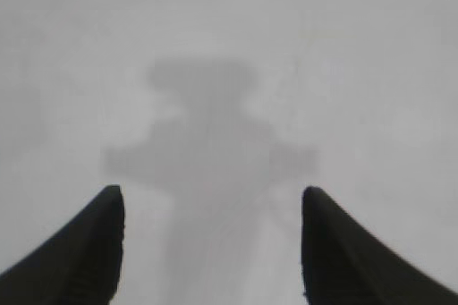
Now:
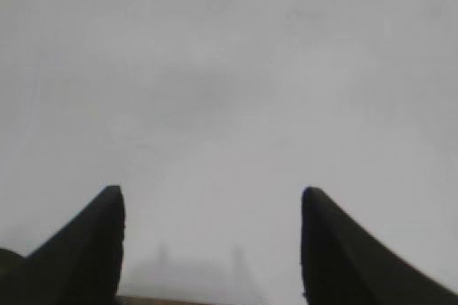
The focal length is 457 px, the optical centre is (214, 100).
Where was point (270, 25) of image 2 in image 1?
[246, 183]
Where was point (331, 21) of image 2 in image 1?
[312, 175]
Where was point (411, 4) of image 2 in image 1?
[402, 150]
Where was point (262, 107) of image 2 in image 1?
[233, 278]
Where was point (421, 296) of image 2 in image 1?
on the gripper
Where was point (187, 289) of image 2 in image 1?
out of view
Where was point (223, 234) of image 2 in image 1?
out of view
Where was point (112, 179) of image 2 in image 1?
out of view
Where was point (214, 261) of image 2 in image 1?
out of view
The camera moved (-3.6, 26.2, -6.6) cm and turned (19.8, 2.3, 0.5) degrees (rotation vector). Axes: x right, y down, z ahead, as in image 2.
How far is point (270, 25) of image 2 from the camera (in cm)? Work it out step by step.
Same point in image 1: (246, 183)
Lens distortion: small
Without the rotation = (246, 183) rotated by (-19.8, -2.3, -0.5) degrees = (232, 364)
Shift in y = 364 − 25 = 339 px
Pixels from centre = 364 − 100 = 264 px
Depth = (focal length × move down − pixels from centre × move ahead) / shift = (457 × 26.2 − 264 × (-6.6)) / 339 = (11973.4 − (-1742.4)) / 339 = 13715.8 / 339 = 40.5 cm
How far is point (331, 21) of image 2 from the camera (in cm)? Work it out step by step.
Same point in image 1: (312, 175)
Lens distortion: small
Without the rotation = (312, 175) rotated by (-19.8, -2.3, -0.5) degrees = (306, 352)
Shift in y = 352 − 21 = 331 px
Pixels from centre = 352 − 100 = 252 px
Depth = (focal length × move down − pixels from centre × move ahead) / shift = (457 × 26.2 − 252 × (-6.6)) / 331 = (11973.4 − (-1663.2)) / 331 = 13636.6 / 331 = 41.2 cm
